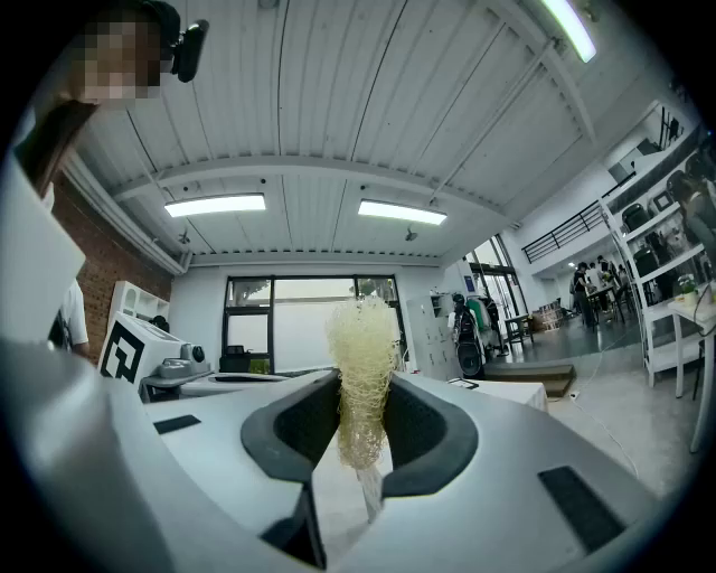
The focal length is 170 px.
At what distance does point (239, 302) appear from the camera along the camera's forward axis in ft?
9.285

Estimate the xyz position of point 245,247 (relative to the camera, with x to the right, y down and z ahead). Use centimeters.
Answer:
(-208.2, -72.0, 267.0)

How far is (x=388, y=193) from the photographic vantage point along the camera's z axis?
80.39 inches

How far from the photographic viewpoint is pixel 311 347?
9.637 feet

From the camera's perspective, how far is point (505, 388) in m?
0.622

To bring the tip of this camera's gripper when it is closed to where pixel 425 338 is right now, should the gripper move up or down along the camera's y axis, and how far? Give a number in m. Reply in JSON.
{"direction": "down", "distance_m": 0.856}

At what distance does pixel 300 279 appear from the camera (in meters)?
3.293

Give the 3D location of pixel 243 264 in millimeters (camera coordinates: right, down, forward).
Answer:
(-2257, -442, 2855)

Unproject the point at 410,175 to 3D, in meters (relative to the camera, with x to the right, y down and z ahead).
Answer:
(0.588, -1.342, 1.753)

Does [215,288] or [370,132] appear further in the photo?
[215,288]

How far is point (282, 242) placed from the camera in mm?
2742

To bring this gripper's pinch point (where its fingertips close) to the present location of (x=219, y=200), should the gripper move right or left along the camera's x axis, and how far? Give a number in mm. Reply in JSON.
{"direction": "left", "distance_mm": 1396}

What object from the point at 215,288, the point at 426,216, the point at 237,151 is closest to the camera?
the point at 237,151

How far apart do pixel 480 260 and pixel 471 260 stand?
0.349m

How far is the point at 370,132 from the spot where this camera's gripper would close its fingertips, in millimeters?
1937

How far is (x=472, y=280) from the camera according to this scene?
4.177 m

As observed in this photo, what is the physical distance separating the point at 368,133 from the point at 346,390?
1952 millimetres

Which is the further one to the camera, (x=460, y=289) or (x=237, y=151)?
(x=460, y=289)

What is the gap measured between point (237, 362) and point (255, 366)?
1.354 ft

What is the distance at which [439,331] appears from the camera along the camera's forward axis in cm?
290.4

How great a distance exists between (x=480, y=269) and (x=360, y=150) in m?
4.845

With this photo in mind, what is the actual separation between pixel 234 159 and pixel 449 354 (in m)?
4.104

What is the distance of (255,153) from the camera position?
1.245m

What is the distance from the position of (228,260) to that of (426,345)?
3.958 metres

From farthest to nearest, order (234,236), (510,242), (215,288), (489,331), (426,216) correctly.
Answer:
1. (510,242)
2. (489,331)
3. (215,288)
4. (234,236)
5. (426,216)

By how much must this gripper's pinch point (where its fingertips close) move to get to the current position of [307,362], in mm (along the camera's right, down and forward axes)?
(-960, 1293, 2724)

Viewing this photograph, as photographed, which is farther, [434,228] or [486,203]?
[434,228]
